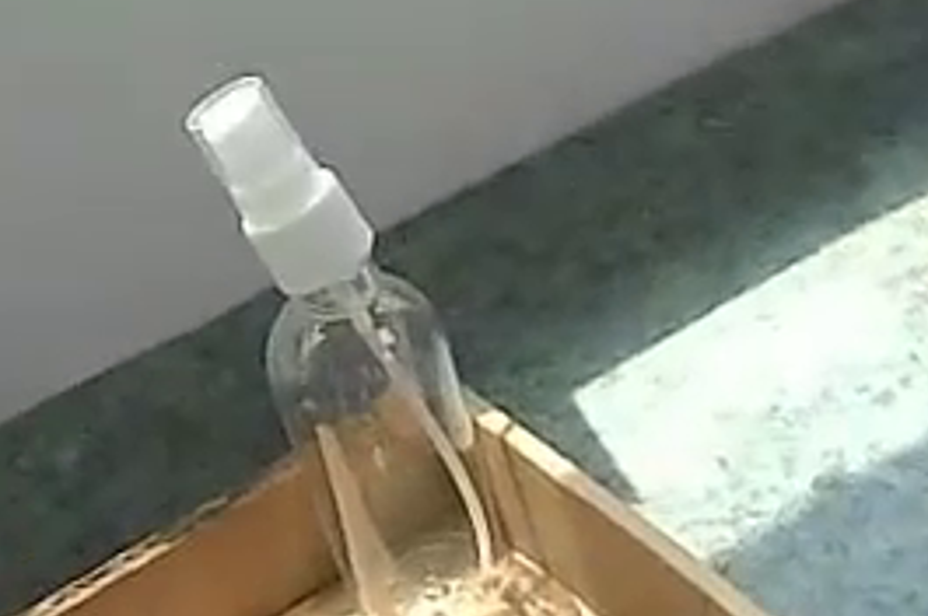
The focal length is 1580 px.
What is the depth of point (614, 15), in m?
0.543
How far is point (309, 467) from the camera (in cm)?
37.1
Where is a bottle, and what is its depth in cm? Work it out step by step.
Location: (365, 383)
Edges: (278, 410), (447, 342)
Size in the image = √((447 - 278)² + (410 - 342)²) = 182 px
Actual size ≈ 4.1 cm
Depth = focal length × actual size / size in the image = 1580 × 4.1 / 182 = 35.6 cm
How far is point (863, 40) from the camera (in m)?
0.571
